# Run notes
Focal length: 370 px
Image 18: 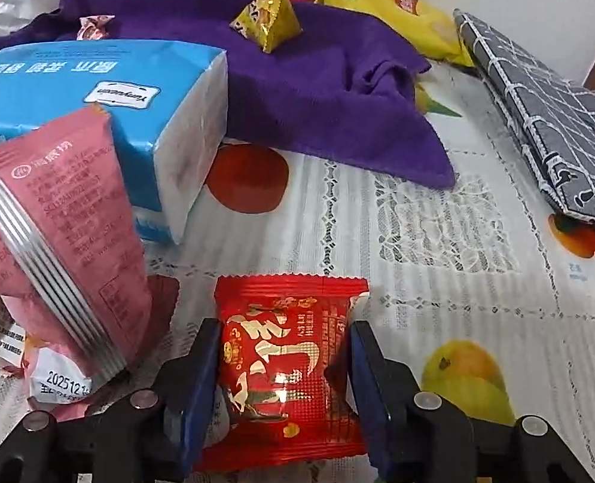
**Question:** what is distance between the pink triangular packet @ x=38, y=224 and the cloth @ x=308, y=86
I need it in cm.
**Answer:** 14.6 cm

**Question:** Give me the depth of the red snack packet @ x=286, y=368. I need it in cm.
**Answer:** 9.2 cm

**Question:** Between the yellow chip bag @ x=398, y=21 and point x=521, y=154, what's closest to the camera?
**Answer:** Point x=521, y=154

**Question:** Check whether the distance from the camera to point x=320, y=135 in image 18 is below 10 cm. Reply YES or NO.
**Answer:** NO

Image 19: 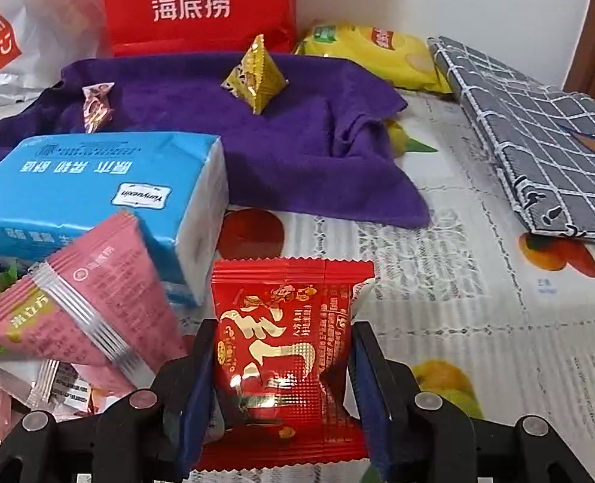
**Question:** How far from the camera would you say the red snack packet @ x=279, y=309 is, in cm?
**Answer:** 10.3 cm

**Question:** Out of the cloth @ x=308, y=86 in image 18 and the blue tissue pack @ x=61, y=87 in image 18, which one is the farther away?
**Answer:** The cloth

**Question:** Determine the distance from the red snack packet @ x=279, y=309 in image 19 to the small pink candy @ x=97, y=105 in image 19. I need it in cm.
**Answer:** 30.2 cm

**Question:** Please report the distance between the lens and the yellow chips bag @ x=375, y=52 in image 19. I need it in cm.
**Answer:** 37.9 cm

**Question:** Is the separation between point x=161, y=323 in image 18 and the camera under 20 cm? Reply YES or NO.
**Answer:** YES

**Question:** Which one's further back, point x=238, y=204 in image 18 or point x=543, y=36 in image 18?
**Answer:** Point x=543, y=36 in image 18

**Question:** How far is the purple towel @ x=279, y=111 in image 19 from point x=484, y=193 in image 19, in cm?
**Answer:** 19.1 cm

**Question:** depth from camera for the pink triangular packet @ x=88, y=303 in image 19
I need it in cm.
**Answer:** 11.2 cm

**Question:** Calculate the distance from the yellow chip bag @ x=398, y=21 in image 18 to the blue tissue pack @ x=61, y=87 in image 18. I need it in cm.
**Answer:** 34.1 cm

